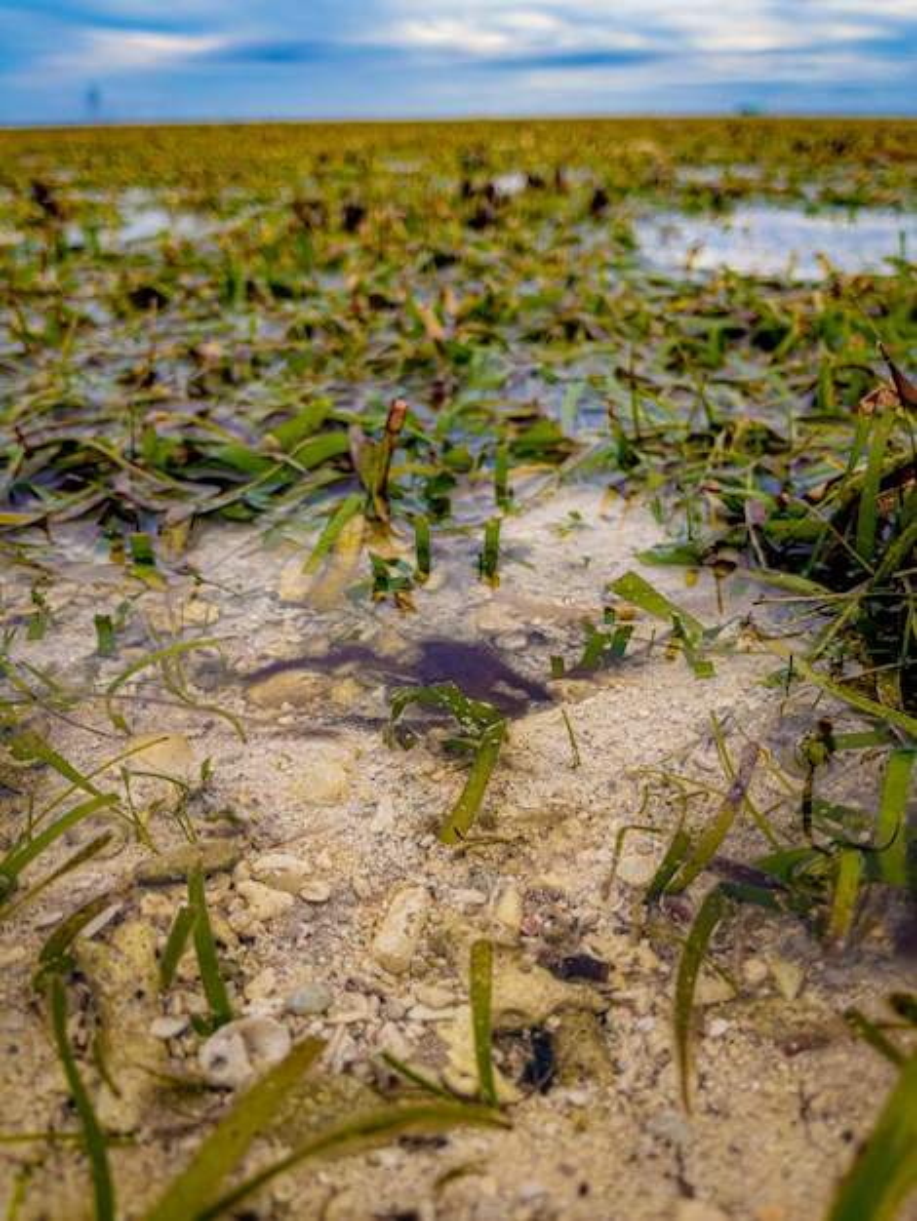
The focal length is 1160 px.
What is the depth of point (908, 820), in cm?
35.1
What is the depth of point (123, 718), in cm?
42.0
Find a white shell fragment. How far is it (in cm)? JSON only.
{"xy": [242, 1052], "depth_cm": 29.9}
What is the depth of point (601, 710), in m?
0.424
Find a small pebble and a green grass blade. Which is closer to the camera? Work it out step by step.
Small pebble: at (400, 929), depth: about 33.5 cm
Green grass blade: at (356, 1142), depth: about 27.0 cm
Depths: 27.0 < 33.5
Closer: green grass blade
